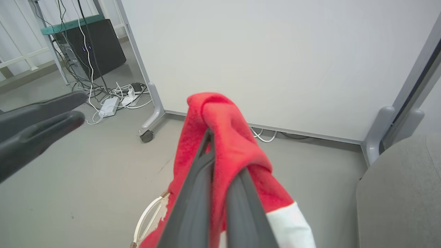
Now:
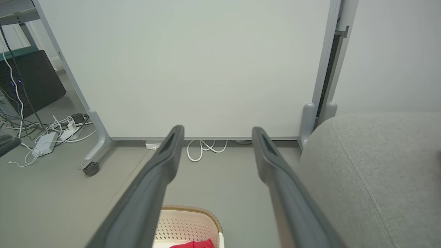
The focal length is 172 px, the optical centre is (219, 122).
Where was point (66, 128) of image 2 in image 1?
[127, 94]
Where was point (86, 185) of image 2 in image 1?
[141, 151]
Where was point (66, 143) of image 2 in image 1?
[126, 108]
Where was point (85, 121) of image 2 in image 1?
[142, 90]
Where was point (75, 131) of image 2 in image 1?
[134, 99]
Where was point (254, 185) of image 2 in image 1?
[301, 184]
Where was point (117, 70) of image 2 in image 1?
[178, 46]
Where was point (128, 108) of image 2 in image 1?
[184, 85]
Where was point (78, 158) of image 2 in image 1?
[136, 125]
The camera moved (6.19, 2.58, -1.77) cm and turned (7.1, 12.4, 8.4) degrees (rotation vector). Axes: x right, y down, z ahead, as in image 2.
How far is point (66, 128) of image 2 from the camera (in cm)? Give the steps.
Same point in image 1: (127, 94)
Lens distortion: too large to triangulate
Estimated depth ≈ 109.4 cm
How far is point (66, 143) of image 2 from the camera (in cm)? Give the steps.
Same point in image 1: (126, 108)
Lens distortion: too large to triangulate
Estimated depth ≈ 100.9 cm
